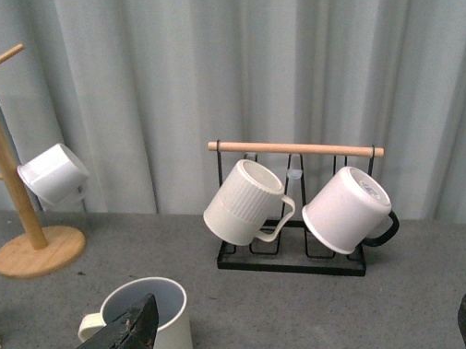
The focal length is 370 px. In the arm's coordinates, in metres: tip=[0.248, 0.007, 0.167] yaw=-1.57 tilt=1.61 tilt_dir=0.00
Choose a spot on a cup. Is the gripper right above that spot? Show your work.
Cup: pixel (246, 199)
Spot straight below the gripper: below the image
Offset right in the image ≈ -0.043 m
Offset up in the image ≈ 0.361 m
Image right, in the arm's axes = (cos(yaw), sin(yaw)) = (cos(-1.57), sin(-1.57)) = (0.001, -1.000)
Image up, in the arm's axes = (-sin(yaw), cos(yaw)) = (1.000, 0.001)
Move = offset right × image right + offset up × image up = -0.043 × (0.001, -1.000) + 0.361 × (1.000, 0.001) = (0.361, 0.043) m
New position = tip + move = (0.248, 0.007) + (0.361, 0.043) = (0.609, 0.050) m
Length of the move = √(0.361² + 0.043²) = 0.364 m
Lined up (within 0.02 m)? 0.364 ≥ 0.02, so no
